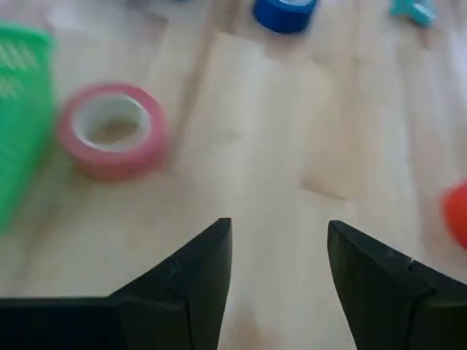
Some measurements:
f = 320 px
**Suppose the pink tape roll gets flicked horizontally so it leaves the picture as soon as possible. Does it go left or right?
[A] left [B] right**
[A] left

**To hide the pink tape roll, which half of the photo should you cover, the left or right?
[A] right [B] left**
[B] left

